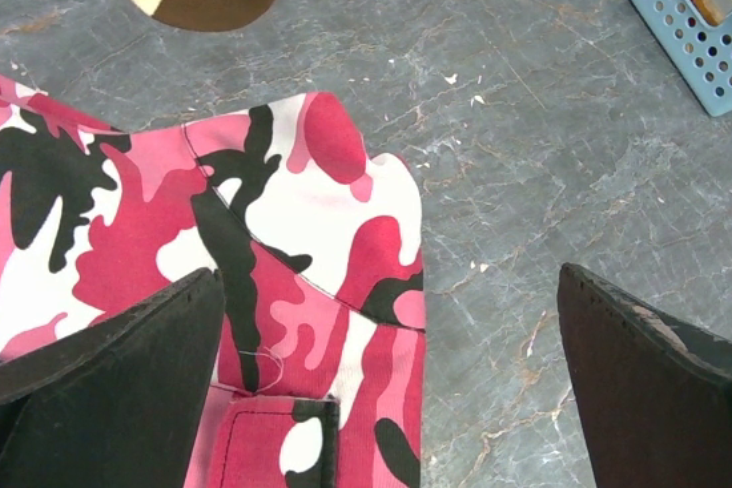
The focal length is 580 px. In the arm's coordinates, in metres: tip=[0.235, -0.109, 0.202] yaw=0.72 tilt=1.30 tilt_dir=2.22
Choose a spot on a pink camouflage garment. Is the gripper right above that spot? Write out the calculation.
Pink camouflage garment: pixel (16, 218)
Going straight down, the gripper lands at: (313, 366)
Offset right in the image ≈ -0.146 m
Offset up in the image ≈ 0.063 m
Image right, in the arm's axes = (cos(yaw), sin(yaw)) = (cos(0.72), sin(0.72)) = (0.752, 0.659)
Image up, in the arm's axes = (-sin(yaw), cos(yaw)) = (-0.659, 0.752)
Move = offset right · image right + offset up · image up = -0.146 · (0.752, 0.659) + 0.063 · (-0.659, 0.752) = (-0.151, -0.049) m
Goal = tip + move = (0.235, -0.109) + (-0.151, -0.049) = (0.084, -0.158) m
Length of the move = √((-0.151)² + (-0.049)²) = 0.159 m
Lined up (within 0.02 m)? 0.159 ≥ 0.02, so no
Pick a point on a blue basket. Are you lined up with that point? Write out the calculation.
Blue basket: pixel (730, 59)
Going straight down, the gripper lands at: (313, 366)
Offset right in the image ≈ 0.310 m
Offset up in the image ≈ 0.239 m
Image right, in the arm's axes = (cos(yaw), sin(yaw)) = (cos(0.72), sin(0.72)) = (0.752, 0.659)
Image up, in the arm's axes = (-sin(yaw), cos(yaw)) = (-0.659, 0.752)
Move = offset right · image right + offset up · image up = 0.310 · (0.752, 0.659) + 0.239 · (-0.659, 0.752) = (0.076, 0.384) m
Goal = tip + move = (0.235, -0.109) + (0.076, 0.384) = (0.311, 0.275) m
Length of the move = √(0.076² + 0.384²) = 0.391 m
Lined up (within 0.02 m)? 0.391 ≥ 0.02, so no
